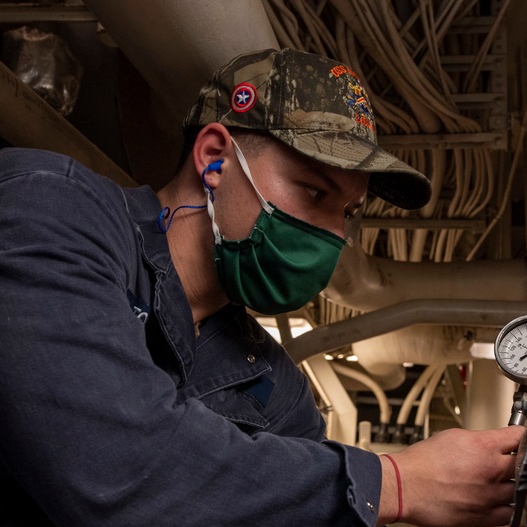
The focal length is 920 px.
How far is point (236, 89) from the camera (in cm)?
95.6
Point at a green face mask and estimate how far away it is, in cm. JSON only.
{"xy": [274, 259], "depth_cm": 95.5}
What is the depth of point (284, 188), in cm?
96.2
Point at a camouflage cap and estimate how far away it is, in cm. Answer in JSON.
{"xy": [308, 115], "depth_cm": 97.1}
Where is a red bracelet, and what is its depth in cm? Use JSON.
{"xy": [397, 489], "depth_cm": 81.9}
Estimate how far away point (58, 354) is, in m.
0.685
